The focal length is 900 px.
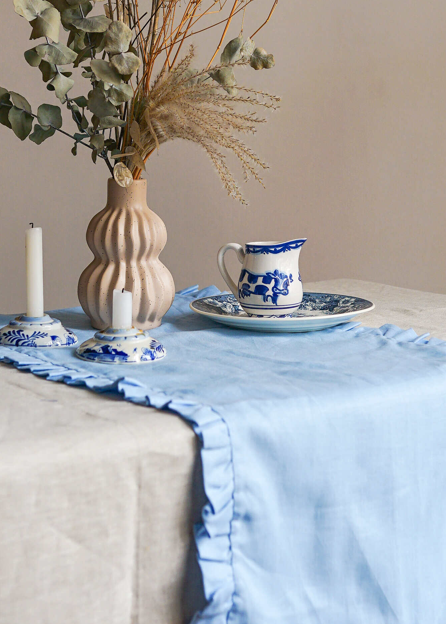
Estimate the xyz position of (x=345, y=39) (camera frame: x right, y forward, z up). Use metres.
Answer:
(0.36, 2.60, 0.80)

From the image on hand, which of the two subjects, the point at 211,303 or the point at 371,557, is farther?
the point at 211,303

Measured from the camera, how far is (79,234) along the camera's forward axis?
7.84 feet

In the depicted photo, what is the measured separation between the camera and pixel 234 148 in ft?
3.65

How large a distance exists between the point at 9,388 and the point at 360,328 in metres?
0.49

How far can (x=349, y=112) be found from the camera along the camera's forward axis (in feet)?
8.64

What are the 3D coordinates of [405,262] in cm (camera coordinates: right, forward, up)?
(55, 274, 15)

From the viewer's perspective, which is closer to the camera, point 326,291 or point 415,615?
point 415,615

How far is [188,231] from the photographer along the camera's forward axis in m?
2.53

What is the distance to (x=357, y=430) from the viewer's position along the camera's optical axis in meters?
0.83

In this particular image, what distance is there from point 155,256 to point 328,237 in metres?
1.55

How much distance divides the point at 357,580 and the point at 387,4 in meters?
2.14

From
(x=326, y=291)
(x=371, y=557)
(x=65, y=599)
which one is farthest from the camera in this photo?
(x=326, y=291)

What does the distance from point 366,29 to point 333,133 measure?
0.32 m

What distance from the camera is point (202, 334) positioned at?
1.16 m

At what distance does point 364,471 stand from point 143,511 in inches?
8.6

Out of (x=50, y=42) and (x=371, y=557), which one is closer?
(x=371, y=557)

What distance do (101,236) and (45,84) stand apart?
4.92 feet

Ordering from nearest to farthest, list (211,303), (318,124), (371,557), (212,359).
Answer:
(371,557) → (212,359) → (211,303) → (318,124)

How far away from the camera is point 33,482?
2.25 feet

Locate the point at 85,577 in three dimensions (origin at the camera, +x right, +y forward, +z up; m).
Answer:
(-0.11, 0.71, -0.21)

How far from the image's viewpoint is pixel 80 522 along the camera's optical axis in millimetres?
708

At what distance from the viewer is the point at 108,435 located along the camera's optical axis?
2.39ft
